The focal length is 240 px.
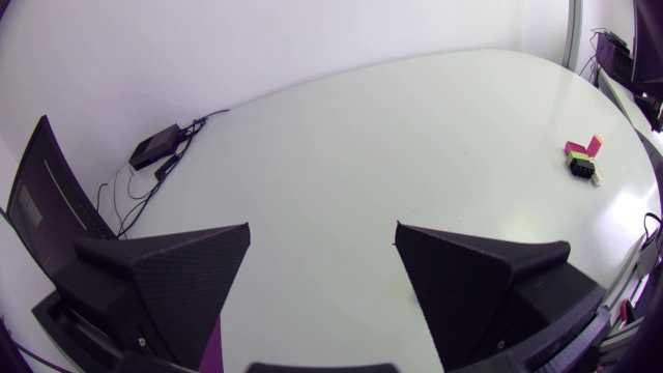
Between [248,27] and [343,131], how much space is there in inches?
17.48

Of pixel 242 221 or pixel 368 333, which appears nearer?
pixel 368 333

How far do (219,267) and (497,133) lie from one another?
54.7 cm

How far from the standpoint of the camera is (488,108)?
45.9 cm

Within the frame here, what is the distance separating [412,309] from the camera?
25.4cm

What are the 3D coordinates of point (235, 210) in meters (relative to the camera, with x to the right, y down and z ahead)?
(-0.173, 0.087, 0.456)

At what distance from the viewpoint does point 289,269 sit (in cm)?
34.3

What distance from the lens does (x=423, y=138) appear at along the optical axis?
45.3cm

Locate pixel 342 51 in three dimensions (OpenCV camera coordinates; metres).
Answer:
(0.072, -0.381, 0.698)

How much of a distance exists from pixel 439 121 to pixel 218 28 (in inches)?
26.66

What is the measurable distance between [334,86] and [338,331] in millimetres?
638

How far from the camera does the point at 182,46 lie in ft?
1.95

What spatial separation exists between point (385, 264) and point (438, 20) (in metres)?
0.79

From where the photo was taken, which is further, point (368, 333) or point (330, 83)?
point (330, 83)

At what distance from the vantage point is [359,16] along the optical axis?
615 millimetres

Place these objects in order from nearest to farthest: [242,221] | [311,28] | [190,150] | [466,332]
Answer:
[466,332] < [242,221] < [311,28] < [190,150]

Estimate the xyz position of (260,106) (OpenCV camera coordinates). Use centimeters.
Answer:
(-19.6, -20.4, 73.6)

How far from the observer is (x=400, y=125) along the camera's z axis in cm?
49.5

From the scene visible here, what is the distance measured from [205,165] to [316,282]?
1.486 feet

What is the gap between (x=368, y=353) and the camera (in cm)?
22.9

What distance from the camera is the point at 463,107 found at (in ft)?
1.59

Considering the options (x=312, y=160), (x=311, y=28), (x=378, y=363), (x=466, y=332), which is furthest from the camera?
(x=311, y=28)

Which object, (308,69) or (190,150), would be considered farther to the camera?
(308,69)
